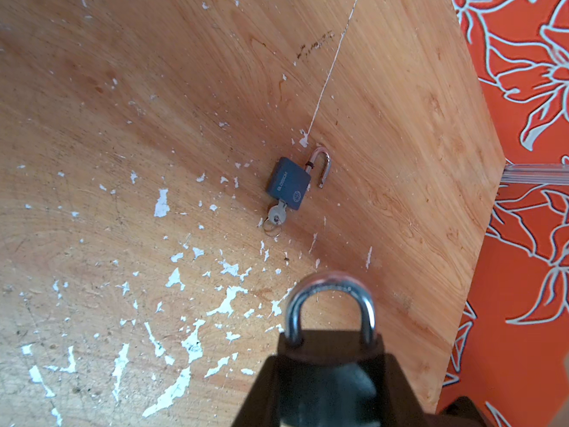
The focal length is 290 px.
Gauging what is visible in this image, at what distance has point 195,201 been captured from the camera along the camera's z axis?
0.790 feet

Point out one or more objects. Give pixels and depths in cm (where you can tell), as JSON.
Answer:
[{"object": "dark padlock", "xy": [328, 349], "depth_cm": 8.5}, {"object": "closed silver shackle", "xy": [330, 297]}, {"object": "key", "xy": [276, 215], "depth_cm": 27.7}, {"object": "wooden table", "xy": [87, 136], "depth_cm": 20.0}, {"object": "blue padlock", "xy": [287, 183], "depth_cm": 27.0}]

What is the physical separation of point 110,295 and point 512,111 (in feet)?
2.449

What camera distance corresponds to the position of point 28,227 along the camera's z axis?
0.626 feet

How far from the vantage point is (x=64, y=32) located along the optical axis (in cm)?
18.8

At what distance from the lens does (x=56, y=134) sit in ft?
0.629

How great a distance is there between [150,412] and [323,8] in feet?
1.202

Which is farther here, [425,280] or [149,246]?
[425,280]

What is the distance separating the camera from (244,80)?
0.823ft

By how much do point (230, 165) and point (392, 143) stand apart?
0.771ft

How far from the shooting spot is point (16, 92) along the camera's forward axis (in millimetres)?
181

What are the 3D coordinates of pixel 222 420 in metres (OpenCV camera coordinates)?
(-0.053, 0.174, 0.277)

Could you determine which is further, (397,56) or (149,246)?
(397,56)

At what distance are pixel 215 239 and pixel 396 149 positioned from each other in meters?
0.270

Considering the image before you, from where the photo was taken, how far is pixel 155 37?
0.212 m

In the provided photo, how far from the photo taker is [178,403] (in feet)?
0.828

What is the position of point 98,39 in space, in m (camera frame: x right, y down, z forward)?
(-0.113, -0.101, 0.196)

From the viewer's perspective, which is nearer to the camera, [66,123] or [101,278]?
[66,123]
